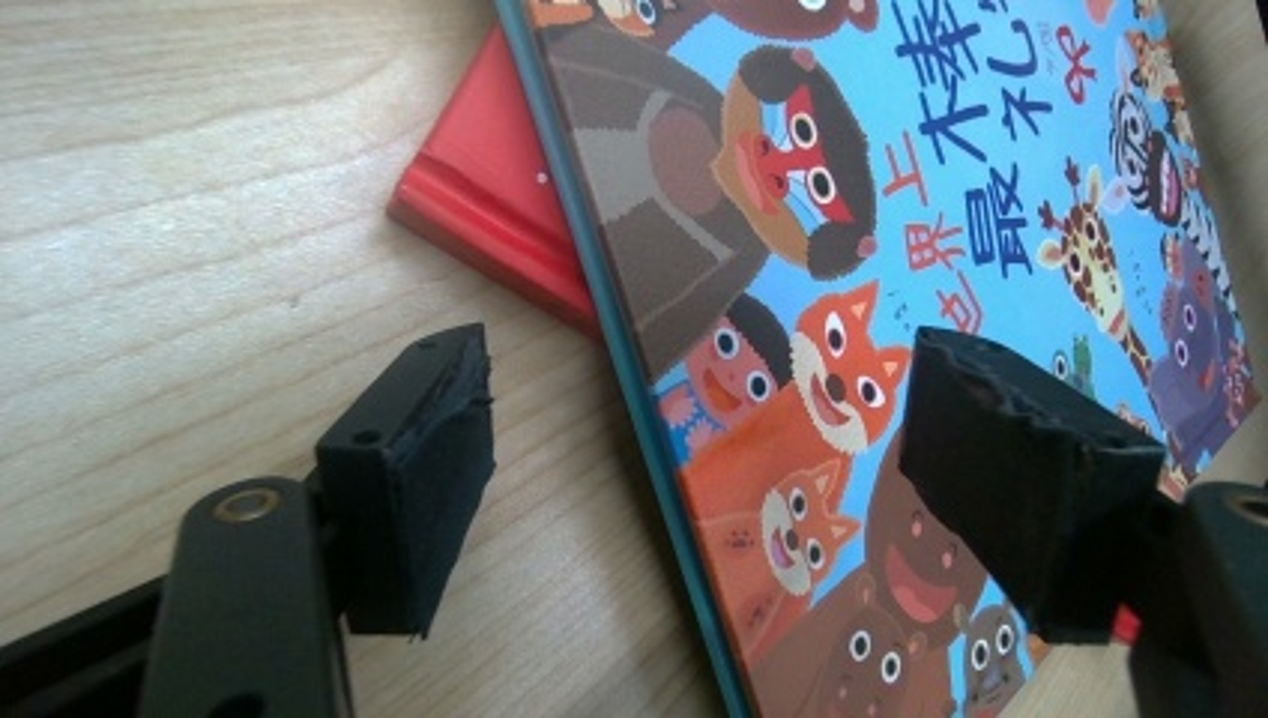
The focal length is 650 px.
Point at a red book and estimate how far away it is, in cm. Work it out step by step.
Location: (494, 186)
Edges: (410, 227), (549, 180)
Apparent span = sqrt((549 - 410)^2 + (227 - 180)^2) = 147 px
True span: about 2.3 cm
Depth = focal length * true span / apparent span = 650 * 2.3 / 147 = 10.2 cm
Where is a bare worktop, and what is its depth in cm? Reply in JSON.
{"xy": [195, 192], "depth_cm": 8.8}
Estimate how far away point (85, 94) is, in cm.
8.3
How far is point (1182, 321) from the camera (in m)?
0.241
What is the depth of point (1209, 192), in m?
0.288
